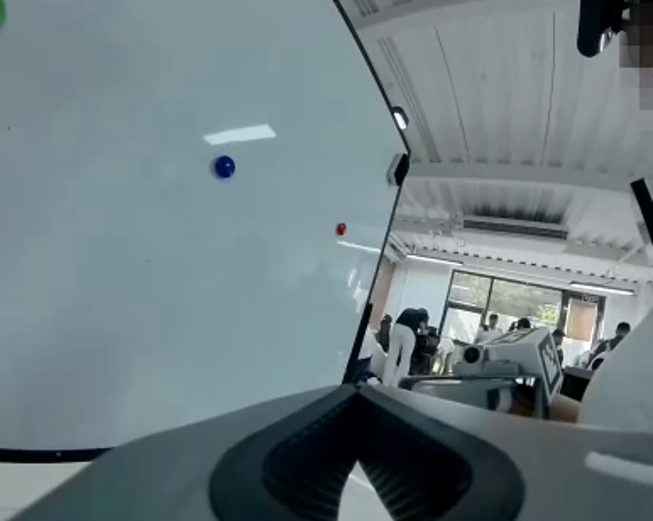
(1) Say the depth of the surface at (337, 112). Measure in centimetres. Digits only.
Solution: 49.7
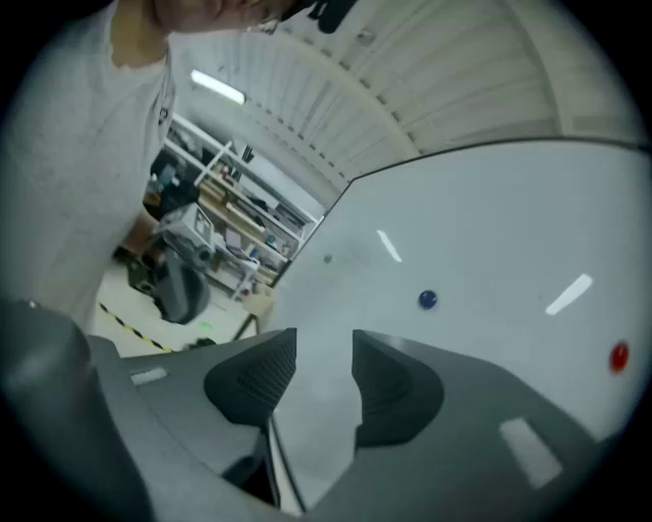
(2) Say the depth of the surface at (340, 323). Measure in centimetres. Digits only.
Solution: 30.4
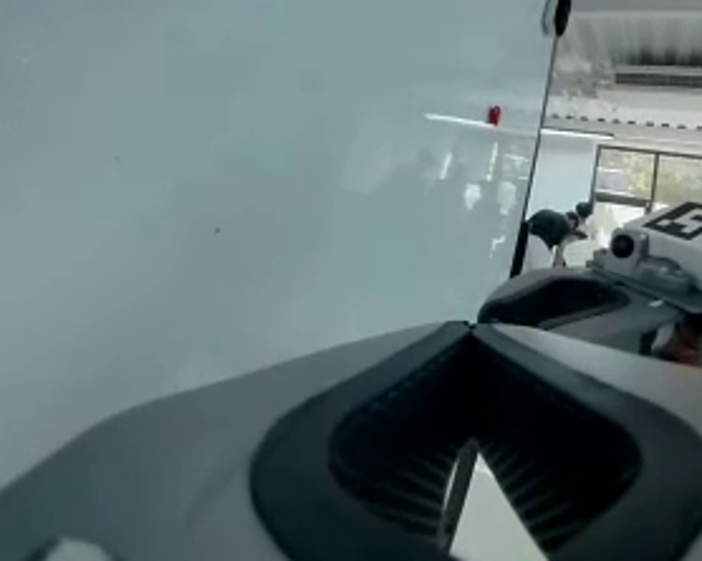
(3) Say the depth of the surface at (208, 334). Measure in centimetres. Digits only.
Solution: 23.5
